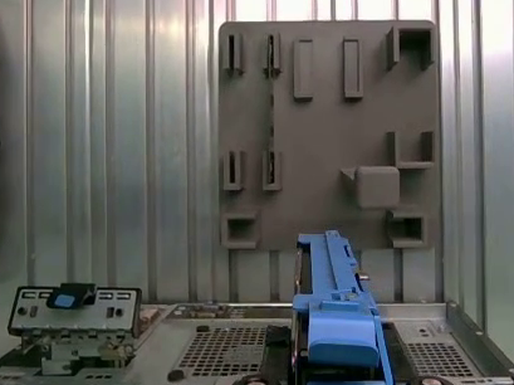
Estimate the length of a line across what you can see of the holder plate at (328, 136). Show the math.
True size ≈ 20.1 cm
Edges: (219, 136), (437, 133)
Size in the image = sqrt((437 - 219)^2 + (136 - 133)^2) = 218 px
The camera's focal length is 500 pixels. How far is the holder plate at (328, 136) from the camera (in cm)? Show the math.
Depth = focal length * true size / size in the image = 500 * 20.1 / 218 = 46.1 cm
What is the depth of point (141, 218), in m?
0.48
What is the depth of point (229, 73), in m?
0.47
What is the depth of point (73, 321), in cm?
34.5
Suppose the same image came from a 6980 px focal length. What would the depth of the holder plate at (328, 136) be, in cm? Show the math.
Depth = focal length * true size / size in the image = 6980 * 20.1 / 218 = 643.6 cm
